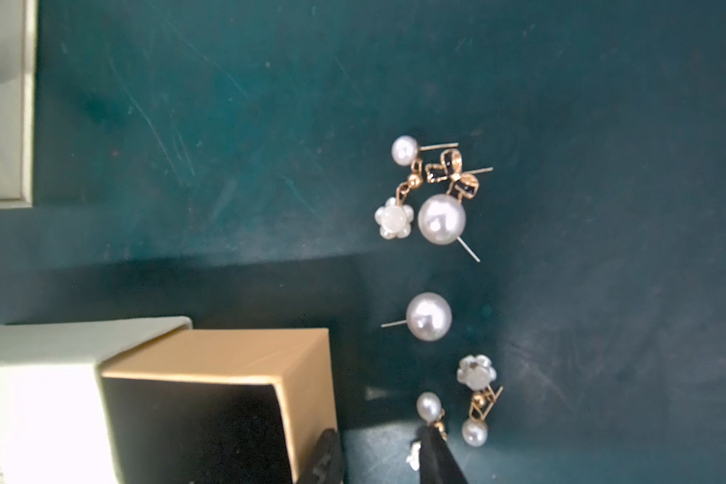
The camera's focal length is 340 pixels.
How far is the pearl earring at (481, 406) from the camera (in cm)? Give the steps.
Actual size ≈ 2.8 cm
Edge pixels: (477, 355), (484, 442)
Size in pixels = √((484 - 477)² + (442 - 355)²) = 87 px
Depth = focal length · actual size / size in pixels = 340 · 2.8 / 87 = 10.9 cm
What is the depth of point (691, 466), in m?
0.104
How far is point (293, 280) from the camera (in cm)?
11.8
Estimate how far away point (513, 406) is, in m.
0.111
